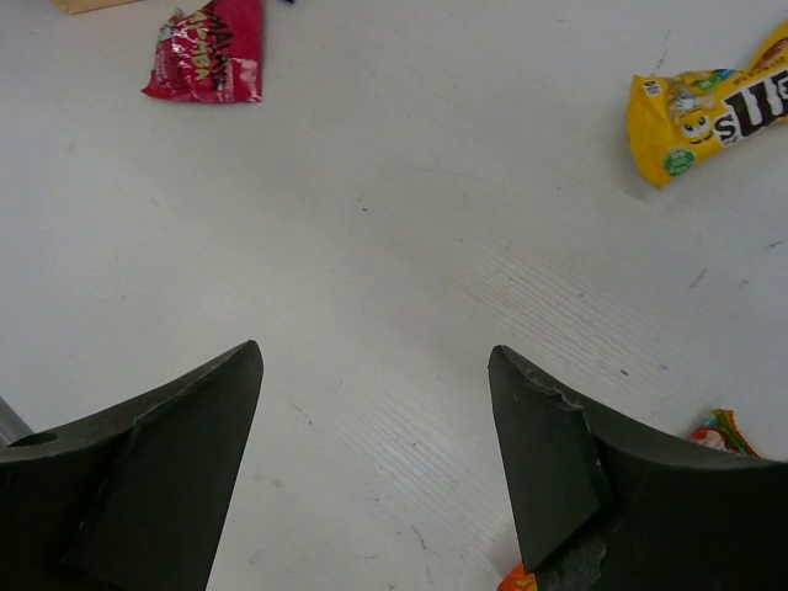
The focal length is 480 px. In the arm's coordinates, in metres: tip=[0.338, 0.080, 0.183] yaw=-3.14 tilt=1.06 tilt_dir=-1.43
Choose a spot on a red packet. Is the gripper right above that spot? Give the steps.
Red packet: at (209, 49)
Spot straight below the gripper: (446, 368)
Error right in the image ≈ -0.174 m
Error up in the image ≈ 0.236 m
Image right, in the arm's axes = (cos(yaw), sin(yaw)) = (cos(-3.14), sin(-3.14)) = (-1.000, -0.002)
Image up, in the arm's axes = (-sin(yaw), cos(yaw)) = (0.002, -1.000)
Move = error right × image right + error up × image up = -0.174 × (-1.000, -0.002) + 0.236 × (0.002, -1.000) = (0.174, -0.236) m
New position = tip + move = (0.338, 0.080) + (0.174, -0.236) = (0.512, -0.156) m
Length of the move = √(0.174² + (-0.236)²) = 0.293 m
Lined up (within 0.02 m)? 0.293 ≥ 0.02, so no
